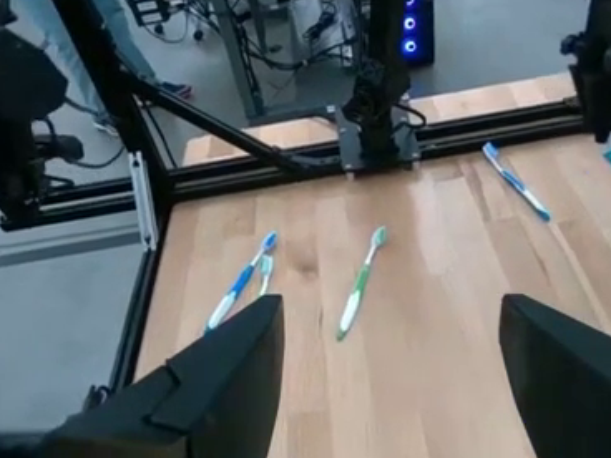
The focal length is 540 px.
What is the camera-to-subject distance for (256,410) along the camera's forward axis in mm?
84

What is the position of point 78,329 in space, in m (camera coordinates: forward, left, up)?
(1.925, 0.779, -0.347)

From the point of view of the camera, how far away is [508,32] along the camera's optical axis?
9.584 ft

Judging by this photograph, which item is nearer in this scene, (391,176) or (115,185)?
(391,176)

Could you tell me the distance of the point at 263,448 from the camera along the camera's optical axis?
0.092 meters

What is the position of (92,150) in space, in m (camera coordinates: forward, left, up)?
(2.829, 1.081, 0.403)

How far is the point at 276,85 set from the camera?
8.200 feet

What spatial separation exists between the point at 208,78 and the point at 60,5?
2430 millimetres

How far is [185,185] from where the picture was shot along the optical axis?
91.5cm

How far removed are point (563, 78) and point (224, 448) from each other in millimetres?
1050

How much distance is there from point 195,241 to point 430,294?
14.45 inches

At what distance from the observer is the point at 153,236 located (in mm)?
831

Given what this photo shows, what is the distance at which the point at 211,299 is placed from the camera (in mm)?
736

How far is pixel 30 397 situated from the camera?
175.3cm

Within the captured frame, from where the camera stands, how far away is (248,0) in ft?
10.318

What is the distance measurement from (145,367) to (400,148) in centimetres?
49.4

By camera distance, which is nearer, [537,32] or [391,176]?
[391,176]

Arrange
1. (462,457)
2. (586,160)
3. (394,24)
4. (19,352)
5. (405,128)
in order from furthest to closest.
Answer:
(19,352) > (405,128) > (586,160) > (394,24) > (462,457)

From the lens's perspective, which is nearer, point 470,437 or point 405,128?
point 470,437

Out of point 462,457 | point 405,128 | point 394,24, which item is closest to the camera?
point 462,457

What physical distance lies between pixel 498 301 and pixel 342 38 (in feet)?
7.621

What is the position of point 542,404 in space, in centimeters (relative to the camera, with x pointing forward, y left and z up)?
(8.6, -3.9, -2.9)

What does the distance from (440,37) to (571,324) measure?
10.548 feet
